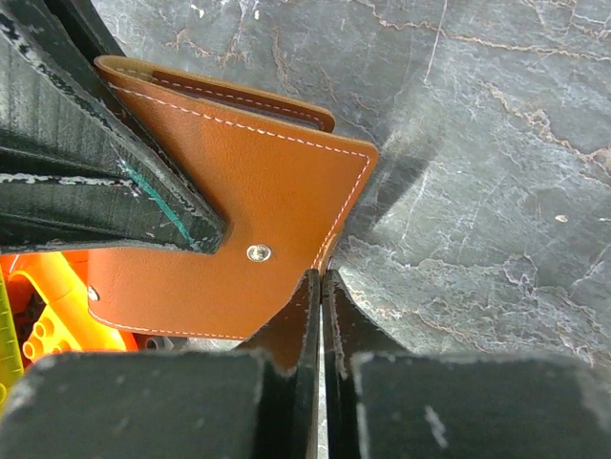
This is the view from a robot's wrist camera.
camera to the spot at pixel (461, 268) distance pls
Approximately 15.0 cm.

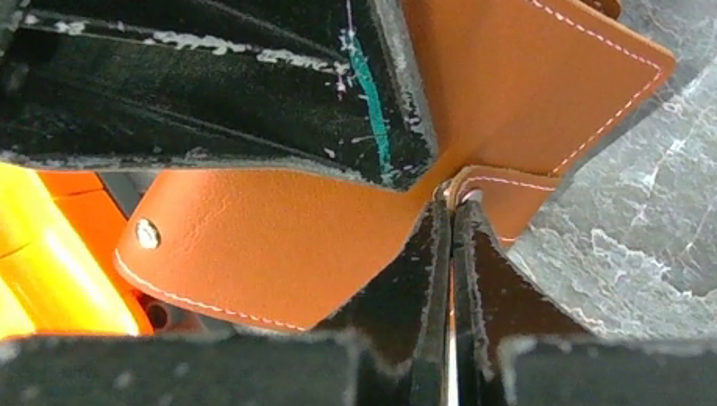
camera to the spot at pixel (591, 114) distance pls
Approximately 13.5 cm.

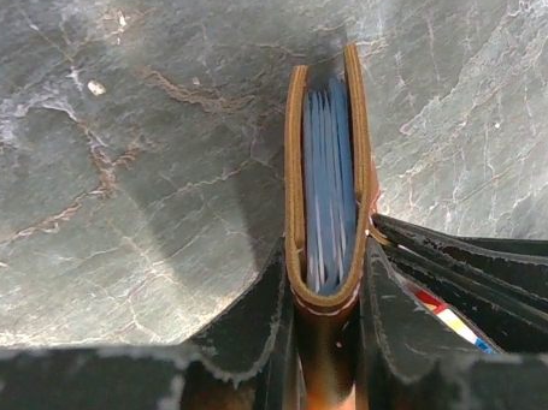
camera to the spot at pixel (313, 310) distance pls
Approximately 9.5 cm.

